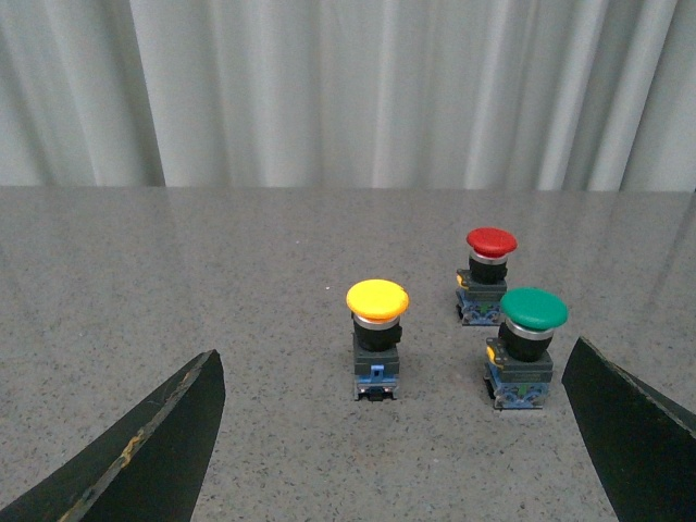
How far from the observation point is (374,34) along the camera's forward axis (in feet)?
1.894

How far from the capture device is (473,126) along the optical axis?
2.091 ft

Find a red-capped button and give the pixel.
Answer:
[492,240]

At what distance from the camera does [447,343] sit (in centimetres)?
35.0

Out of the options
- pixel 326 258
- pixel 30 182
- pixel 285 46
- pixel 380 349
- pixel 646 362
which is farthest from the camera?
pixel 30 182

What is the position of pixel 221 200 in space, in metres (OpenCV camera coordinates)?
(-0.187, -0.099, 0.642)

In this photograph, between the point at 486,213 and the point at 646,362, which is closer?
the point at 646,362

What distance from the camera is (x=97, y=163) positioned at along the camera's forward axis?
2.168 ft

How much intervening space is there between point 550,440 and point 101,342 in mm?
341

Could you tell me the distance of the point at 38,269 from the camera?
45.9cm

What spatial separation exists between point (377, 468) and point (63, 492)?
216 millimetres

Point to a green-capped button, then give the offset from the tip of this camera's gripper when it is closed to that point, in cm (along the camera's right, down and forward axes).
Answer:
(533, 310), offset (10.2, 0.4, 15.7)

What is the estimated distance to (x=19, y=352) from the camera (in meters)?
0.341

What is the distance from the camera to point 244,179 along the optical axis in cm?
70.5

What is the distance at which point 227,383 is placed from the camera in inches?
12.25

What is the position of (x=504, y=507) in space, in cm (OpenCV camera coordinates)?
(8.4, 12.8, 23.0)

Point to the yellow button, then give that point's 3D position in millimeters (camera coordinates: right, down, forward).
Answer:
[377,300], at (19, 21, 270)

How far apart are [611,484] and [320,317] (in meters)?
0.304

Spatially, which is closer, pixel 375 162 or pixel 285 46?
pixel 285 46

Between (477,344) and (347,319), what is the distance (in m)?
0.110
